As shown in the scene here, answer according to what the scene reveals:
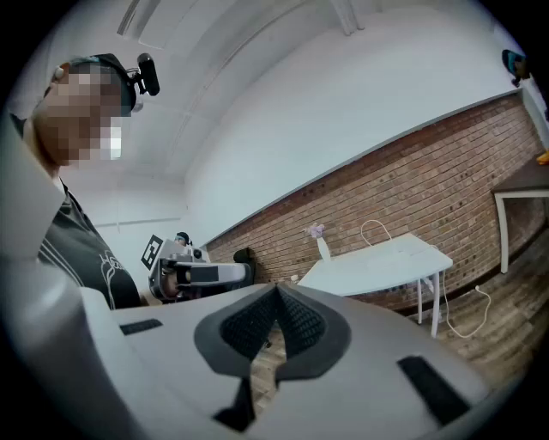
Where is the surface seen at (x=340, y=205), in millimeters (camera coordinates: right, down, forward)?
(560, -118, 1036)

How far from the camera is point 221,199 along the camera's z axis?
178.4 cm

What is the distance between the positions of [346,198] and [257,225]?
3.426 feet

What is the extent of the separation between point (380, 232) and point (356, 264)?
1.260 ft

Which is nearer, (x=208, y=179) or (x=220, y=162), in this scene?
(x=220, y=162)

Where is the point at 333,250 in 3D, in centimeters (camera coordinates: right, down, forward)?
(51.9, 27.8, 109.2)

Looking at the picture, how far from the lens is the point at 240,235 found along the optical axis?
5.910 feet

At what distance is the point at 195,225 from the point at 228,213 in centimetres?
126.9

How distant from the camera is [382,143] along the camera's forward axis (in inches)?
27.88

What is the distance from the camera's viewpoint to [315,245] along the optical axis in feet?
3.906

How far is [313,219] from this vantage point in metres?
1.187

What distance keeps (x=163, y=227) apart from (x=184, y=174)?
1364 millimetres

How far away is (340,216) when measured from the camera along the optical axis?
104.0 centimetres

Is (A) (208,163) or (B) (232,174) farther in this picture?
(A) (208,163)

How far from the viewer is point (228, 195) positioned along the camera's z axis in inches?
66.09

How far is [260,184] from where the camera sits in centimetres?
134.6

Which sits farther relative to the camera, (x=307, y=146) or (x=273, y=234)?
(x=273, y=234)

